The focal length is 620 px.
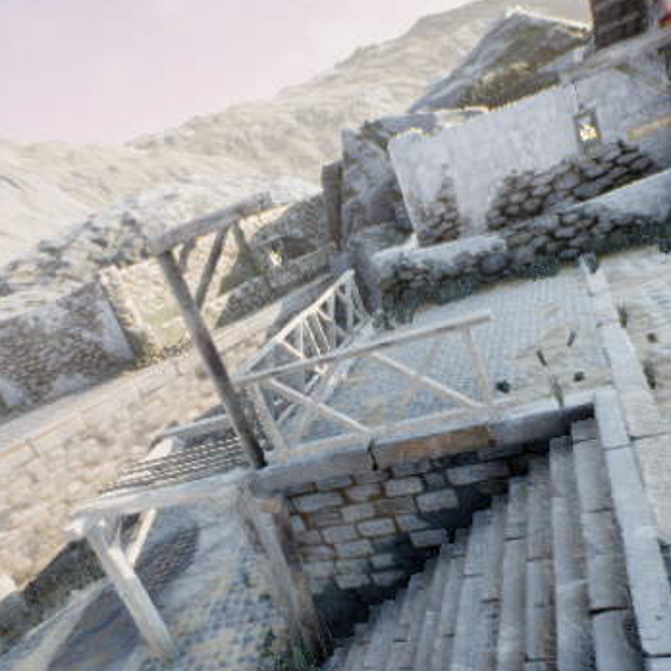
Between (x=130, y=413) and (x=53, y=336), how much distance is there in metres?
6.08

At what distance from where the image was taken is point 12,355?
2122cm

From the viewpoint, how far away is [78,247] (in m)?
29.5

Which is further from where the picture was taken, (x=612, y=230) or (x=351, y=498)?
(x=612, y=230)

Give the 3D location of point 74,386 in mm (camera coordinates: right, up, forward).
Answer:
(-9143, -1894, 21219)

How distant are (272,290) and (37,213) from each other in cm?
6979

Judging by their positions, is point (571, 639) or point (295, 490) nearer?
point (571, 639)

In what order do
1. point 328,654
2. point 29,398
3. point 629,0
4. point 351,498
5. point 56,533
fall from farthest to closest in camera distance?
point 29,398 → point 56,533 → point 629,0 → point 328,654 → point 351,498

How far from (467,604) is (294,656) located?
4072 mm

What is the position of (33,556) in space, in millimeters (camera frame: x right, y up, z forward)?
(-7471, -5493, 14407)

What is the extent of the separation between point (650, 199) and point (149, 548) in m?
12.8

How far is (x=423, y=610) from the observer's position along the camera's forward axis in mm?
6385

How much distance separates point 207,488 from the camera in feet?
27.0

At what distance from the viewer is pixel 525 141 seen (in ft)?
39.8

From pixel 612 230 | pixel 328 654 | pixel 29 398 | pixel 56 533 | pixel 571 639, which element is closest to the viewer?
pixel 571 639

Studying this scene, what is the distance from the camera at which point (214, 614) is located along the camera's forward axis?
10643 mm

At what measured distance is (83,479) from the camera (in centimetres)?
1555

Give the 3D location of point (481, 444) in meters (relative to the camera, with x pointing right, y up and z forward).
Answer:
(1.54, -1.19, 6.49)

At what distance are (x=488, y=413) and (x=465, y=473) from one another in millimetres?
828

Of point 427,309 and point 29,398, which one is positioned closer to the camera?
point 427,309

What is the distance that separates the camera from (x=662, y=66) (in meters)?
10.9

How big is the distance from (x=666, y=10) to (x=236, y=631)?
985cm

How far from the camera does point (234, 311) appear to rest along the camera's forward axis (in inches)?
891
